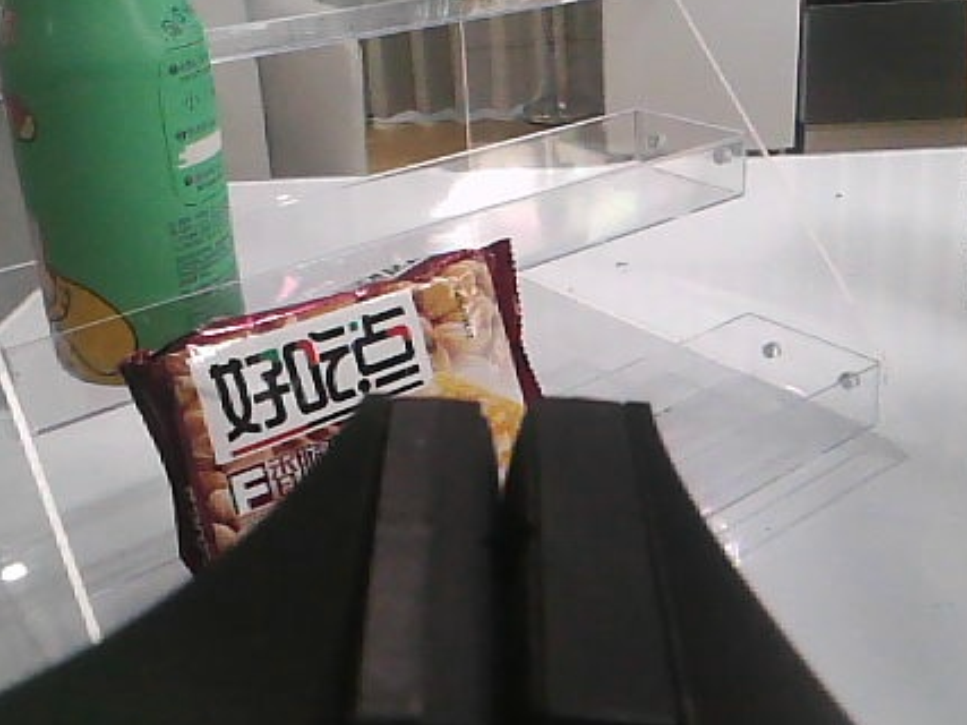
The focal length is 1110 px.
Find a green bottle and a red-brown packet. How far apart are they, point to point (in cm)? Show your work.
Green bottle: pixel (105, 71), depth ≈ 34.2 cm
Red-brown packet: pixel (245, 399), depth ≈ 34.4 cm
Difference across the image ≈ 11.0 cm
Depth difference = 34.4 − 34.2 = 0.2 cm
Straight-line distance = √(difference across the image² + depth difference²) = √(11.0² + 0.2²) = 11.0 cm
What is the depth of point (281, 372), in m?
0.35
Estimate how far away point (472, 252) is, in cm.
40.3
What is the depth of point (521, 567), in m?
0.09
